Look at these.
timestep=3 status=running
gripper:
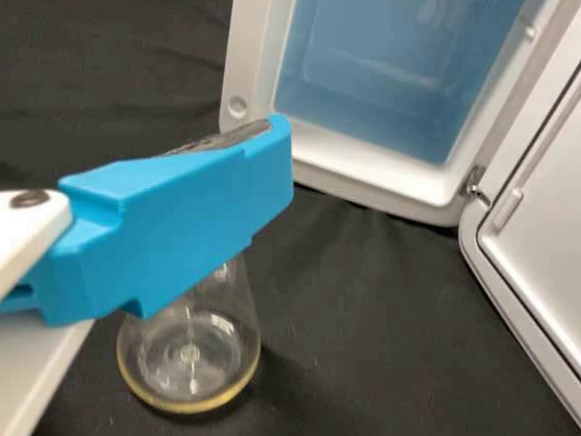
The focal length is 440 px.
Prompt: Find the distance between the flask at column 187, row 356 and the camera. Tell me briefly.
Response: Estimated at 265 millimeters.

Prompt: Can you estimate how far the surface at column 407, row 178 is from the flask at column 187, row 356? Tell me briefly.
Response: approx 292 millimeters

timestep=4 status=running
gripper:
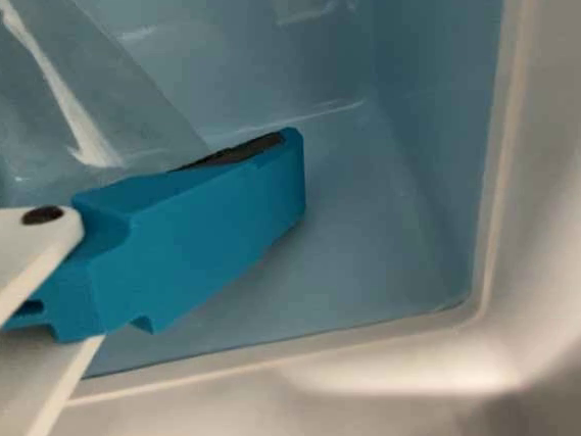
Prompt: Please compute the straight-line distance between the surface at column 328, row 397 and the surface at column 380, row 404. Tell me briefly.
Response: ~14 millimeters

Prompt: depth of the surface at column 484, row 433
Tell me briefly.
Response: Roughly 106 millimeters.

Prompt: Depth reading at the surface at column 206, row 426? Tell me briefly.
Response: About 120 millimeters.

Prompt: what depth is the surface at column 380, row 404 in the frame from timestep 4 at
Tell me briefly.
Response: Around 114 millimeters.

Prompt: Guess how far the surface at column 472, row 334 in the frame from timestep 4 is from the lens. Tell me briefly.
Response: 120 millimeters.

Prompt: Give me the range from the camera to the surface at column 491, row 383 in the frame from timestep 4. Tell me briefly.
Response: About 112 millimeters.

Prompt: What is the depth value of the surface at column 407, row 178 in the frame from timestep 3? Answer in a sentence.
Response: The camera is 457 millimeters from the surface at column 407, row 178 in the frame from timestep 3.

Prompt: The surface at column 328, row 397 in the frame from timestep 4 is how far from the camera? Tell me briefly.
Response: Estimated at 118 millimeters.

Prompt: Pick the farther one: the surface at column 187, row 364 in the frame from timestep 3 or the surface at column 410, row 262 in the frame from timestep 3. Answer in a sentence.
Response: That's the surface at column 410, row 262 in the frame from timestep 3.

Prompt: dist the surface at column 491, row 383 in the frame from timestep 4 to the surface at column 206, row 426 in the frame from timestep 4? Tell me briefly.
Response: roughly 75 millimeters

